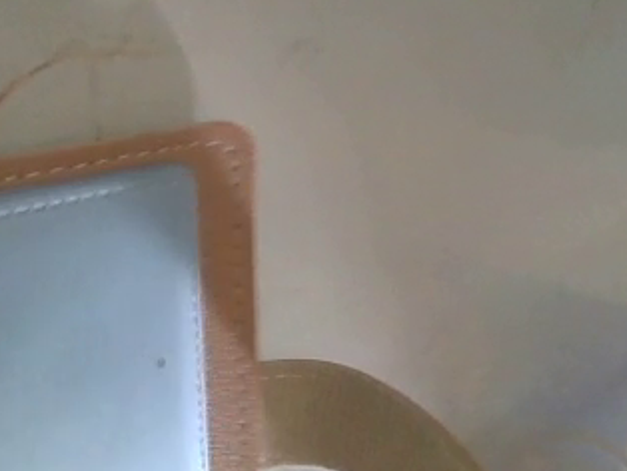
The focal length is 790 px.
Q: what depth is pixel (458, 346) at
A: Approximately 17.4 centimeters.
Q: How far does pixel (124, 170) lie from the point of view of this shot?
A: Approximately 10.0 centimeters.
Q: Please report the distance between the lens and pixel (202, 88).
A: Approximately 10.8 centimeters.
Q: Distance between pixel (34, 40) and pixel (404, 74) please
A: Approximately 6.9 centimeters.
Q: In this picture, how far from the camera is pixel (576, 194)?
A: Approximately 19.7 centimeters.
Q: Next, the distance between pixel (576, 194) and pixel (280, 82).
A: Approximately 10.5 centimeters.
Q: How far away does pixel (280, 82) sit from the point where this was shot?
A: Approximately 11.8 centimeters.
